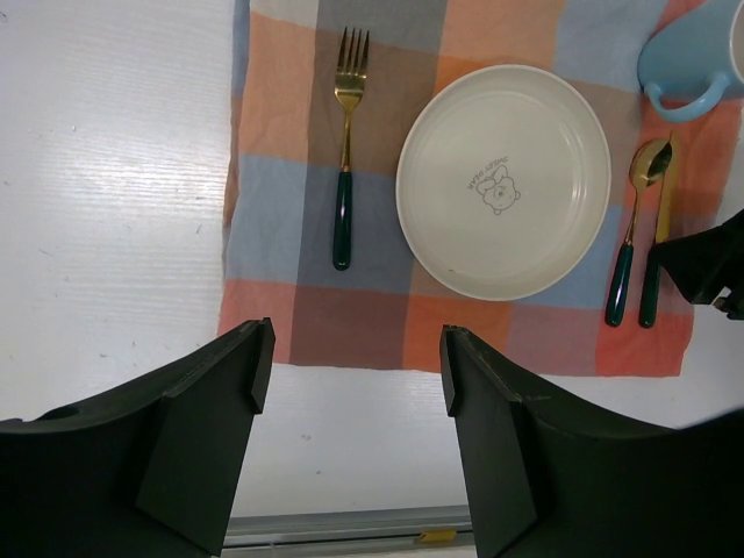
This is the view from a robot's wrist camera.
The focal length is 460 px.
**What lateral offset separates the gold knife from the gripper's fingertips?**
28.6 cm right

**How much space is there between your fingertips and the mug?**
roughly 37.9 cm

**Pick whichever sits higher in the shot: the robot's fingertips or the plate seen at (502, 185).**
the plate seen at (502, 185)

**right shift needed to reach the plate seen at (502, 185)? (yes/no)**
yes

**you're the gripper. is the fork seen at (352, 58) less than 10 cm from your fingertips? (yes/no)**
no

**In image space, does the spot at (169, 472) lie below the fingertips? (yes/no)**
yes

